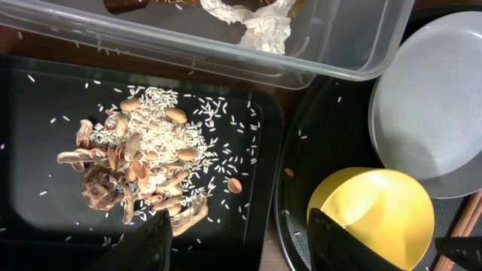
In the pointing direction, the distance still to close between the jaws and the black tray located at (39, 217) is 0.10 m.
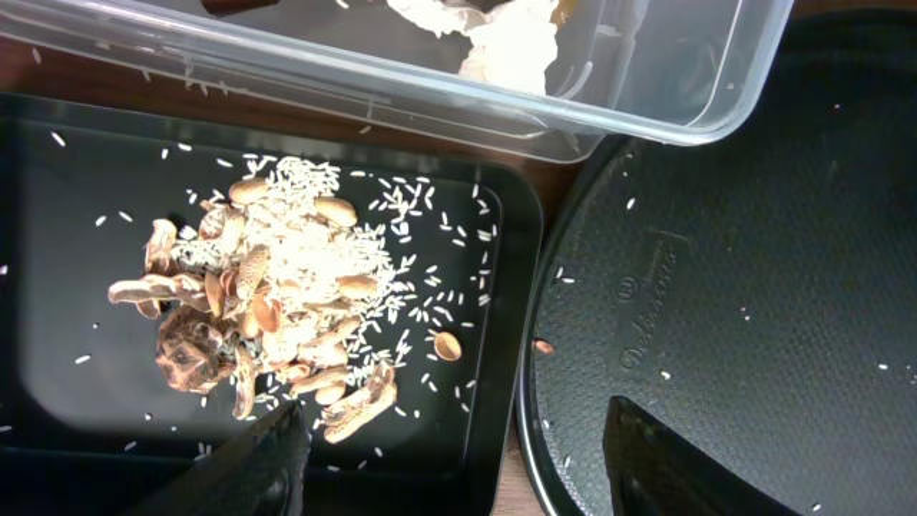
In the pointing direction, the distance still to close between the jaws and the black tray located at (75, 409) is 0.11 m.
